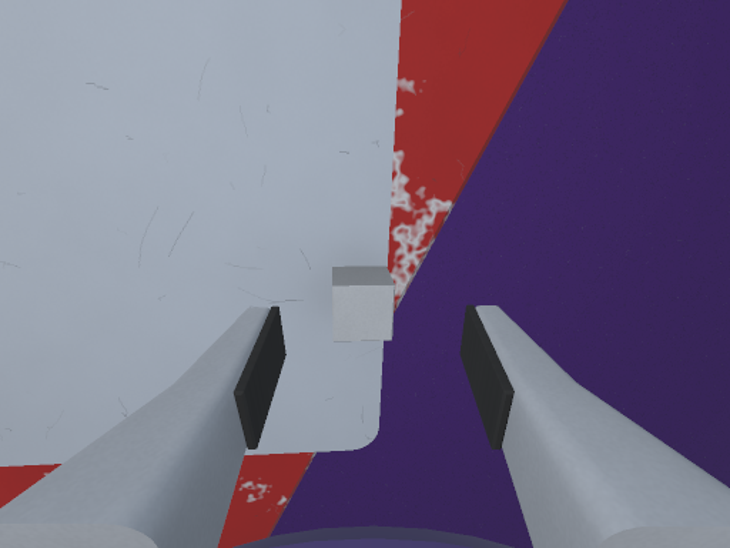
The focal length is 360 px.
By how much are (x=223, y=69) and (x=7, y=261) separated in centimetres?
9.7

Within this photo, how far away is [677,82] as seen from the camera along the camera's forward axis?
0.974 metres

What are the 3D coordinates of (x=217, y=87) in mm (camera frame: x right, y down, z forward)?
(-45, -56, 110)

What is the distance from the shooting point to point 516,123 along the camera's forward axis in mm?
974

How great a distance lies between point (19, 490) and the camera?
15.4cm

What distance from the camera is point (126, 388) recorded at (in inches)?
5.59

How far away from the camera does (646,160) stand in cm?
104.0

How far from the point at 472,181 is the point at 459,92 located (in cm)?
96.0

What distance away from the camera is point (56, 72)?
0.105m

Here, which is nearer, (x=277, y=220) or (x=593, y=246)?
(x=277, y=220)

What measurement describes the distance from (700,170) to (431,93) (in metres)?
1.371

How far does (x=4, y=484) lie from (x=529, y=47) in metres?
0.261

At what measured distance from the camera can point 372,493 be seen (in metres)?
1.384

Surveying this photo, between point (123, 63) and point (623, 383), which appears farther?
point (623, 383)

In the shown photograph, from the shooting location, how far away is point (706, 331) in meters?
1.264

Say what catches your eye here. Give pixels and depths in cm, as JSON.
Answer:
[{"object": "cube", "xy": [362, 304], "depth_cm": 11.7}]

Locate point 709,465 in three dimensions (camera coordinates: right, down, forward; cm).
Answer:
(141.7, 78.9, 149.7)
